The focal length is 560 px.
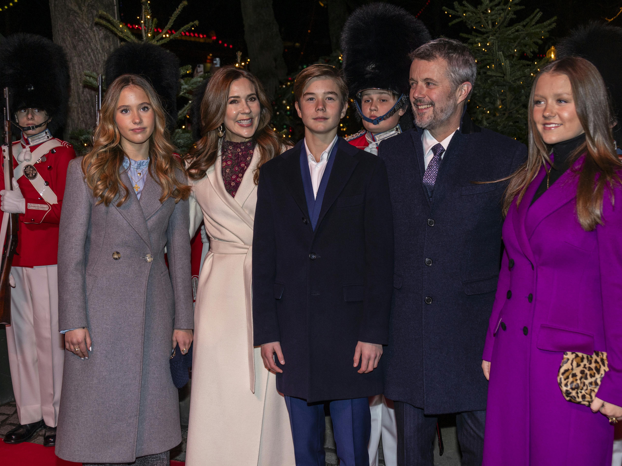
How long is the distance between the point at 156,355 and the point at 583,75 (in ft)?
8.74

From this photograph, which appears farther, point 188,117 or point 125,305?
point 188,117

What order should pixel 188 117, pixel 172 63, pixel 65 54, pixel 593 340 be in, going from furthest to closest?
pixel 188 117, pixel 65 54, pixel 172 63, pixel 593 340

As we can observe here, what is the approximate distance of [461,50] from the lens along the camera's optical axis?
2.98m

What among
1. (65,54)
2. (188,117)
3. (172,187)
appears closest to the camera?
(172,187)

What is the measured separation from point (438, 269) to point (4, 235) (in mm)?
3538

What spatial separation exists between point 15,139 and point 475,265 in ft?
16.7

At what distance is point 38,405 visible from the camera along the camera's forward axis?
4.74m

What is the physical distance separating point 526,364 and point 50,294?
12.4ft

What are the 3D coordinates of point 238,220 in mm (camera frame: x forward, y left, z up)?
(3437, 441, 75)

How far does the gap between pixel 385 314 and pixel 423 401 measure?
458 mm

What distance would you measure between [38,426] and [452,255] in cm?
388

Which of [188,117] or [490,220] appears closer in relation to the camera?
[490,220]

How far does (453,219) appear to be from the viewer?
9.16 feet

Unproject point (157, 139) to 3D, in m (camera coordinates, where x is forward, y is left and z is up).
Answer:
(3.48, 0.95, 0.58)

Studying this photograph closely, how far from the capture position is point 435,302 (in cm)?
279

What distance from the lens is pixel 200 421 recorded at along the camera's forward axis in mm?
3436

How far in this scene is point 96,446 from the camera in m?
3.12

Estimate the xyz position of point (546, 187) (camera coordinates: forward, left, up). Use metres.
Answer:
(2.54, -1.08, 0.21)

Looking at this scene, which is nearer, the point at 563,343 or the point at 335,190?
the point at 563,343

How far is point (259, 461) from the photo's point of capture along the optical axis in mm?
3407

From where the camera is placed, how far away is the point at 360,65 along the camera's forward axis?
13.7ft

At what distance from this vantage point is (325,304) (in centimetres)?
294
